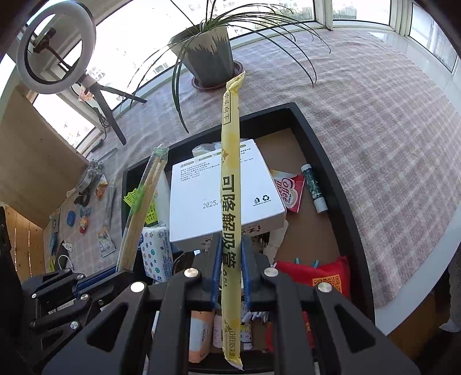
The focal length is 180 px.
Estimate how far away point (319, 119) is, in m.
0.268
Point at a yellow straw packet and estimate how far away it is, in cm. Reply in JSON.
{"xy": [230, 179], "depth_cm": 11.6}
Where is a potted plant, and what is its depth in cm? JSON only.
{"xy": [207, 54], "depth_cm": 27.4}
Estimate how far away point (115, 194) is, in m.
0.347
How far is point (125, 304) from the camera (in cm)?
5.3
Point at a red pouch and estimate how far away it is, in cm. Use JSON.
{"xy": [320, 277], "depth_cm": 15.2}
